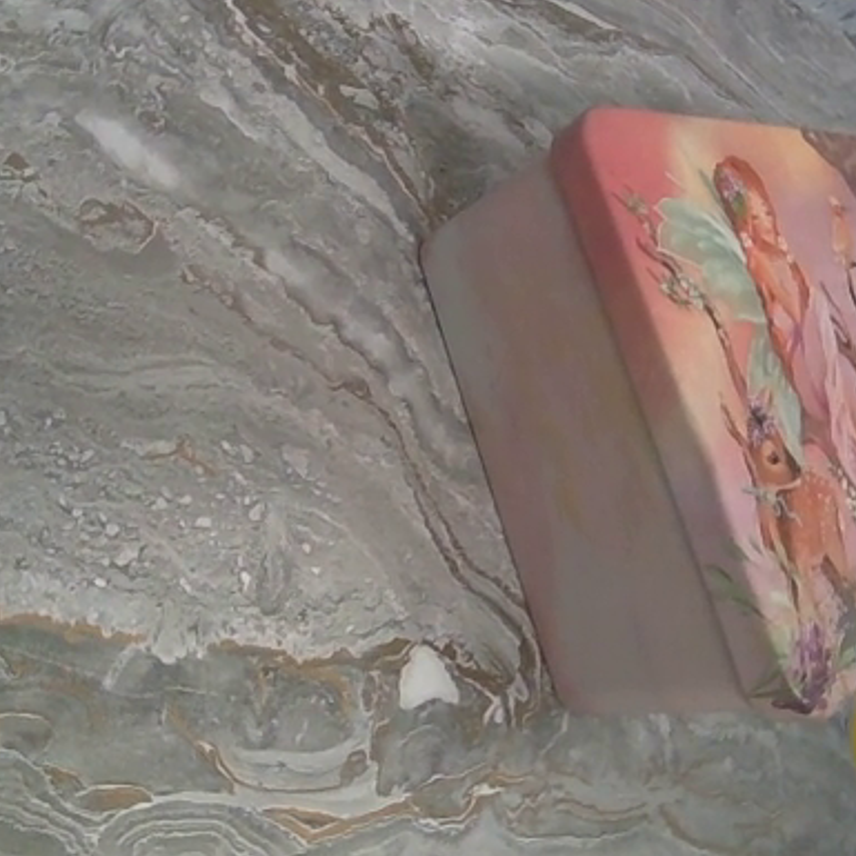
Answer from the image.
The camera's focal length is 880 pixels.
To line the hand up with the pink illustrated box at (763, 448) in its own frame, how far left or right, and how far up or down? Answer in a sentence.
The gripper should go 9.8 cm right and 5.2 cm down.
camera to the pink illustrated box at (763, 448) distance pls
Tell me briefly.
24.5 cm.
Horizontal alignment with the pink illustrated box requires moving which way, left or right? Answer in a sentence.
I'm going with right.
